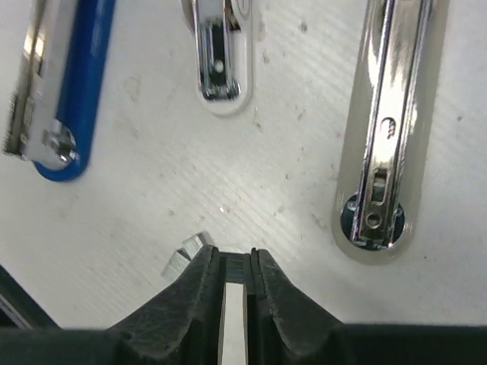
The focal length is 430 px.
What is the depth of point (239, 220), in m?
0.223
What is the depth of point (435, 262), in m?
0.196
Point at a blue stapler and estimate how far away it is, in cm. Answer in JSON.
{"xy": [65, 44], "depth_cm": 21.9}
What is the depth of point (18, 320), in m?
0.276
